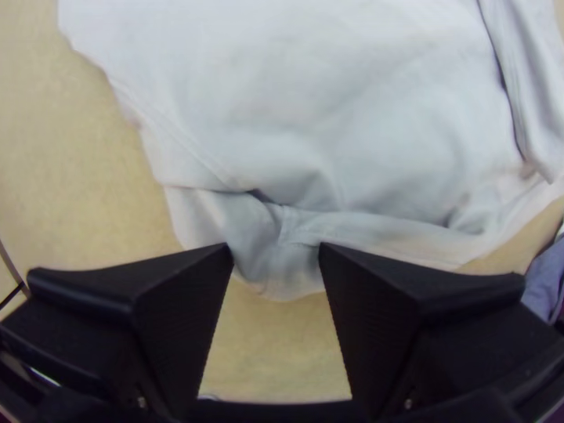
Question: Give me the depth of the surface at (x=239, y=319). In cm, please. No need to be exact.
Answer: Somewhere near 16 centimetres.

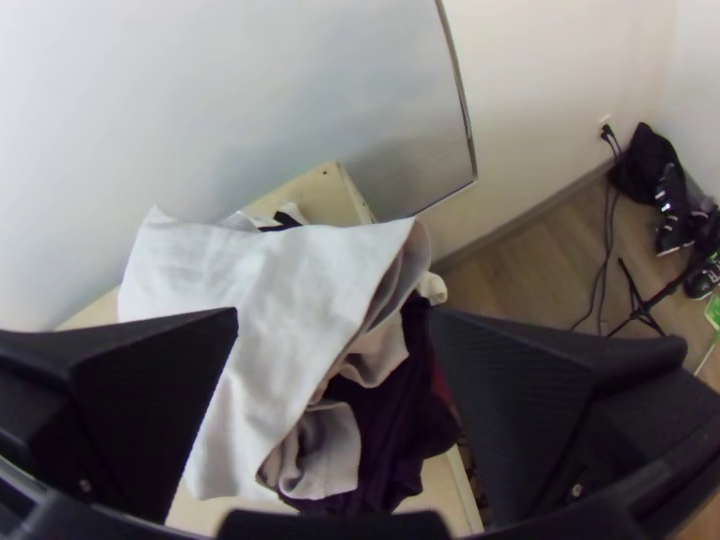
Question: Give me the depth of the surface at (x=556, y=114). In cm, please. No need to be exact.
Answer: Somewhere near 73 centimetres.

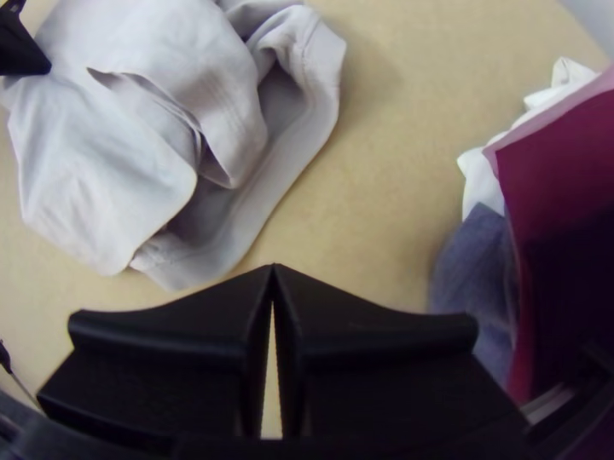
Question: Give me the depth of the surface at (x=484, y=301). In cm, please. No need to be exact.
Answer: Somewhere near 15 centimetres.

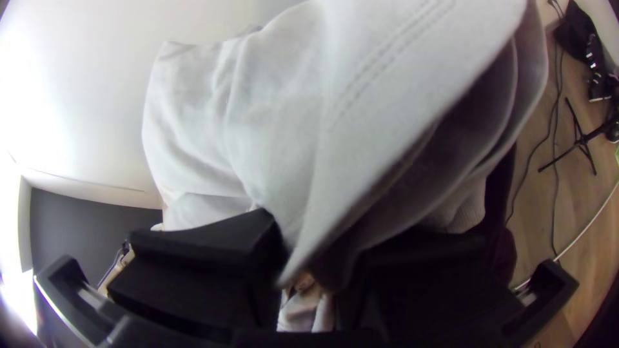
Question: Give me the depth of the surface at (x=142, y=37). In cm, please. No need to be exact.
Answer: Somewhere near 35 centimetres.

